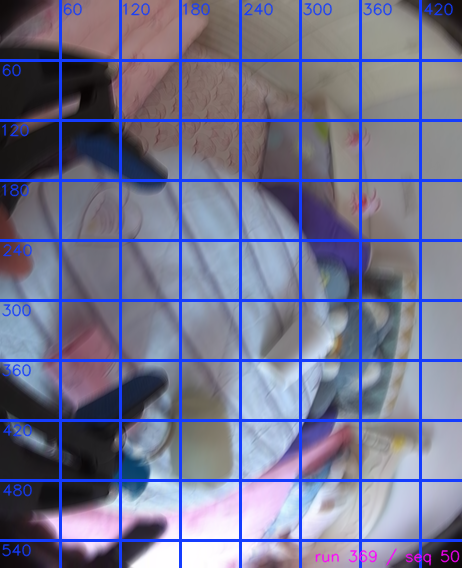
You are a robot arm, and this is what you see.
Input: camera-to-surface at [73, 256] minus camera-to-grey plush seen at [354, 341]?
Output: -548 mm
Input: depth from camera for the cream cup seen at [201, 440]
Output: 180 mm
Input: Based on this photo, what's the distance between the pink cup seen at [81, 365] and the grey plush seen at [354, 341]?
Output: 857 mm
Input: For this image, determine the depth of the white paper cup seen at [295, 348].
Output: 271 mm
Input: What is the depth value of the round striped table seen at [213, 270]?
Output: 254 mm
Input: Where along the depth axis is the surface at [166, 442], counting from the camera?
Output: 161 mm
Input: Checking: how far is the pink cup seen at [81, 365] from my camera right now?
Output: 124 mm
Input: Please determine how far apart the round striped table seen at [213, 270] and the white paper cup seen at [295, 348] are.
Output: 150 mm
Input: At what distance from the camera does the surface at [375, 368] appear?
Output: 679 mm
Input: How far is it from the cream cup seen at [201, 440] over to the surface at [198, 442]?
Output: 4 mm
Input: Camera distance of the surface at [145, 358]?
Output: 210 mm
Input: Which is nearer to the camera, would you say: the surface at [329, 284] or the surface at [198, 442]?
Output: the surface at [198, 442]
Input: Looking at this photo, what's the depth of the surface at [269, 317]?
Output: 303 mm
